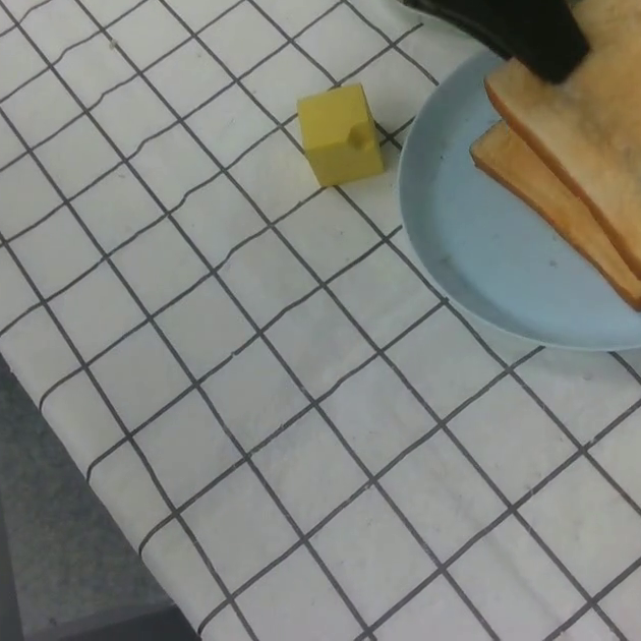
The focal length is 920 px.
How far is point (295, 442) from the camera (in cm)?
42.7
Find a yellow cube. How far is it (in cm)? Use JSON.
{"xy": [340, 140], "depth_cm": 45.7}
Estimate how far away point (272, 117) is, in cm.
51.6
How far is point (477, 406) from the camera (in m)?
0.417
